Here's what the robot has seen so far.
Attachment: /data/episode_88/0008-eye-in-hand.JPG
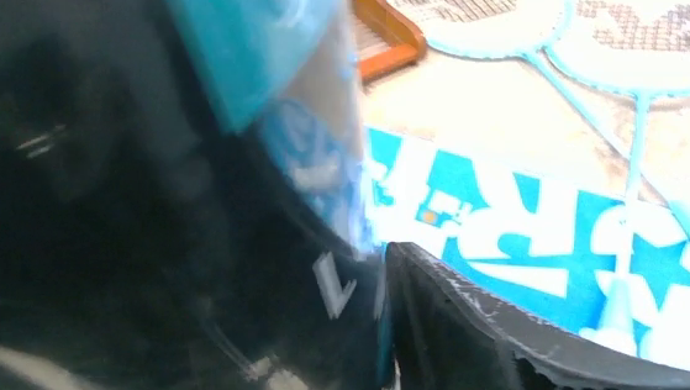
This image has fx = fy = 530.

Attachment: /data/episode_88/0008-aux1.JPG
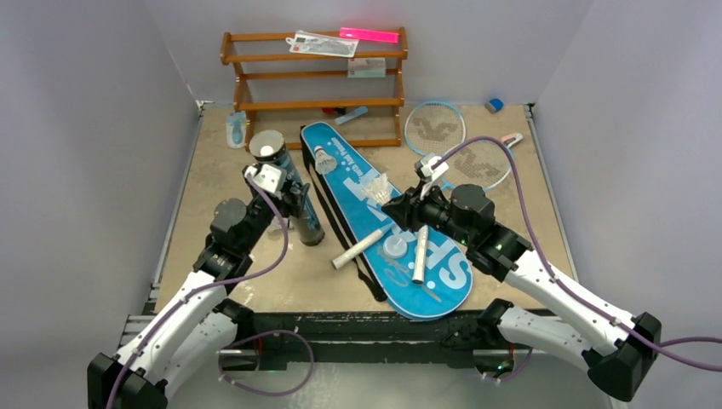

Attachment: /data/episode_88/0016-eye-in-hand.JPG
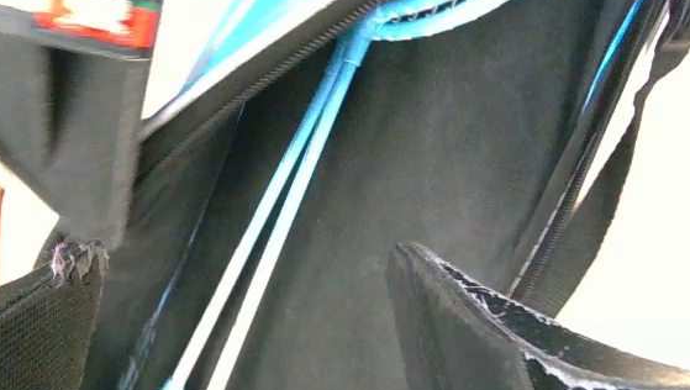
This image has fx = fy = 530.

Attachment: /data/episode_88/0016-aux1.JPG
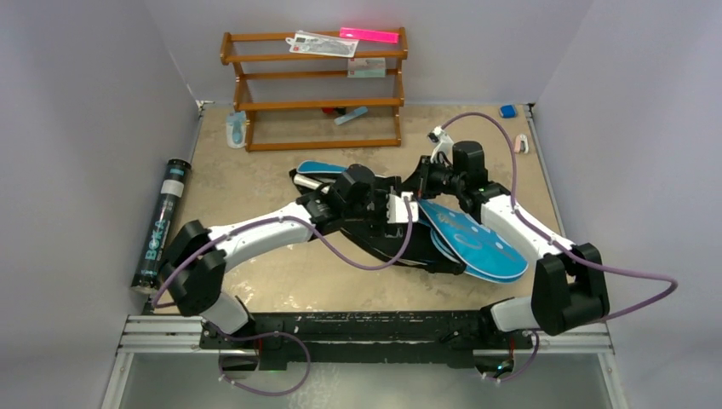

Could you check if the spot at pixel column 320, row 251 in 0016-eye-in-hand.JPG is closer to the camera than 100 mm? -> nope
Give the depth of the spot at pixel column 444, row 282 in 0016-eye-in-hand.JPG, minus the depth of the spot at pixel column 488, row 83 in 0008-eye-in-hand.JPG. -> -423 mm
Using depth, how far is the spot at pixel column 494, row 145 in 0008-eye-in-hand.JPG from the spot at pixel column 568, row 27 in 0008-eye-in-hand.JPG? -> 195 mm
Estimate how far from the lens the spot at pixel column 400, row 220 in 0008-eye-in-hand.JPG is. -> 430 mm
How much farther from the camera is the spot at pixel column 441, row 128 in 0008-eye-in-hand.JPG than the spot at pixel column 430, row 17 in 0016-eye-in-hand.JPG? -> 278 mm
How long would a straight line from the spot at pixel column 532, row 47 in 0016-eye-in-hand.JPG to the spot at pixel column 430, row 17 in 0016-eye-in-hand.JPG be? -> 72 mm
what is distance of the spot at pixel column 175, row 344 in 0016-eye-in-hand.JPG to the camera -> 323 mm
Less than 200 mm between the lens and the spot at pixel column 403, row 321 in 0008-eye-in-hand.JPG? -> yep
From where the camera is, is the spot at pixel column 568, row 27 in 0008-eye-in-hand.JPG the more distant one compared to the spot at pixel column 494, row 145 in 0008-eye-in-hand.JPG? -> yep
